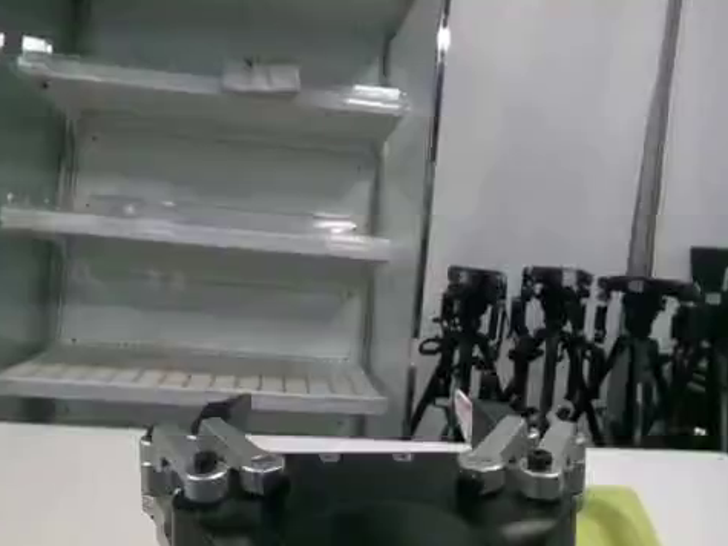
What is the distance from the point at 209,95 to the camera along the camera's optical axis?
1.17m

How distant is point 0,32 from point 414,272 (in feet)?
3.43

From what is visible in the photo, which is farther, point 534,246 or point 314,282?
point 534,246

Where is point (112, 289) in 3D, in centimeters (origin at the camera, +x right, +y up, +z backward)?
(-72.9, -4.7, -141.1)

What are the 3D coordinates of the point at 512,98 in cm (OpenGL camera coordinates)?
(53.6, 63.1, -189.0)

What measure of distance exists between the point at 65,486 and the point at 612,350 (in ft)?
4.96

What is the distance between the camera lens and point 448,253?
1.84 metres

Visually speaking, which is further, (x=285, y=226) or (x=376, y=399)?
(x=285, y=226)

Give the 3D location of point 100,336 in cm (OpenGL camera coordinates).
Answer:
(-76.6, -18.5, -140.8)

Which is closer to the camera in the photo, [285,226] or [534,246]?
[285,226]

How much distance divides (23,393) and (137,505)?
74.7 centimetres

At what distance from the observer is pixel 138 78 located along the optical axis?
1.13 m

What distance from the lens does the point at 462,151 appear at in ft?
6.06

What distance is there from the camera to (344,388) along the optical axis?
1.27 metres

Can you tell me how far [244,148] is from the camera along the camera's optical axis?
153.3cm

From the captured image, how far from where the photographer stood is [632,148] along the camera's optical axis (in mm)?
2004

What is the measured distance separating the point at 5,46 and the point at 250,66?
54.4 centimetres

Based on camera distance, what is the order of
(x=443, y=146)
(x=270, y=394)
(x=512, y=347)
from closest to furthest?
(x=270, y=394) → (x=512, y=347) → (x=443, y=146)

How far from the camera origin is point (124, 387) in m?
1.08

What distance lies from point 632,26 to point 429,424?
166.5 centimetres

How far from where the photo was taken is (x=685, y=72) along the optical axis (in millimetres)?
2037

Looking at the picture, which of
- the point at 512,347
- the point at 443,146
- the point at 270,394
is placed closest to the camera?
the point at 270,394

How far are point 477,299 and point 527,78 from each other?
3.273 ft
